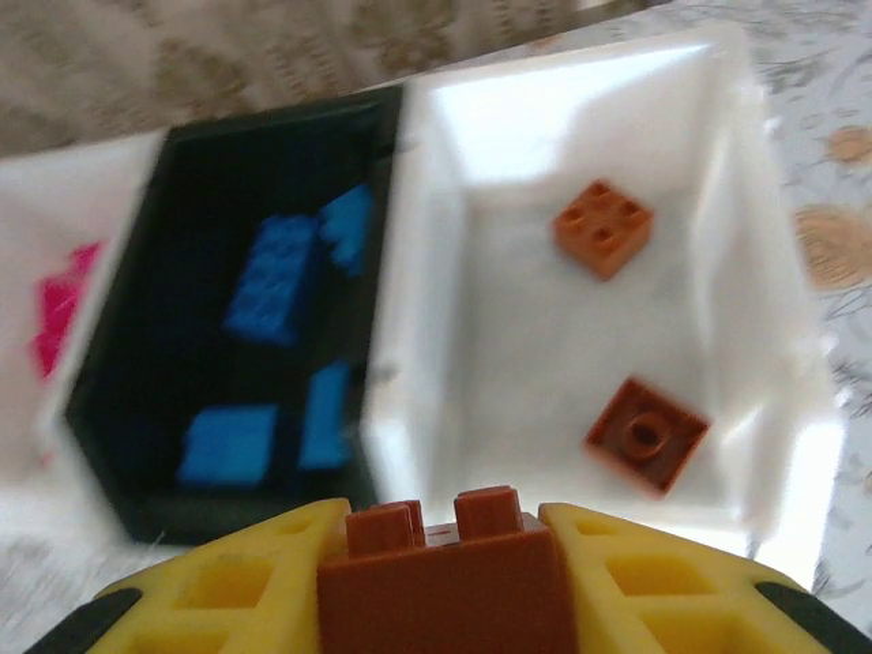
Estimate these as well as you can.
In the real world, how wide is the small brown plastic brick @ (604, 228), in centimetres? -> Roughly 3 centimetres.
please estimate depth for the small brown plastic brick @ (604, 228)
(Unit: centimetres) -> Roughly 22 centimetres.
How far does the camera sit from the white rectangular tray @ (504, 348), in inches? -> Roughly 9 inches.
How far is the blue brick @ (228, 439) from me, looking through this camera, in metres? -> Roughly 0.22 metres.
